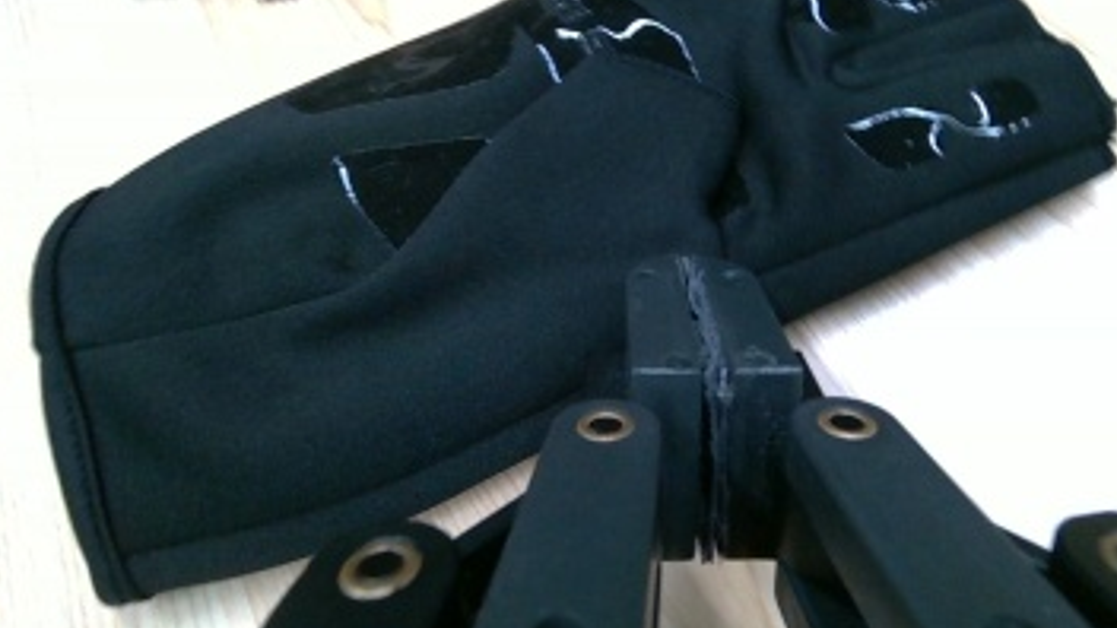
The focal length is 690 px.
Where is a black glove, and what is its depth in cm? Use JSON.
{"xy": [779, 93], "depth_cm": 13.4}
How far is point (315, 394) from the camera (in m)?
0.103
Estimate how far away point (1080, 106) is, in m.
0.120
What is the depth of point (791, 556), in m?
0.069
